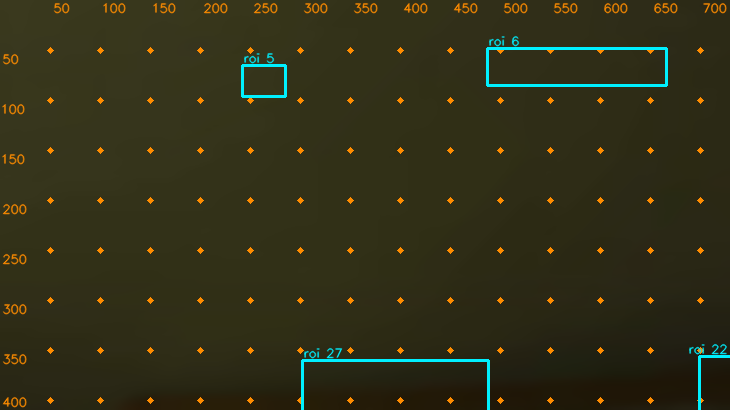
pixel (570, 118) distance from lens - 552 millimeters
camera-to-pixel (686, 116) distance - 549 millimeters
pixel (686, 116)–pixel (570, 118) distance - 118 millimeters
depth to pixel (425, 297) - 574 millimeters
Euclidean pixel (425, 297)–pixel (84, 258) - 322 millimeters
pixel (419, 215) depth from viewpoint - 565 millimeters
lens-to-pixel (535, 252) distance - 568 millimeters
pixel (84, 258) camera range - 571 millimeters
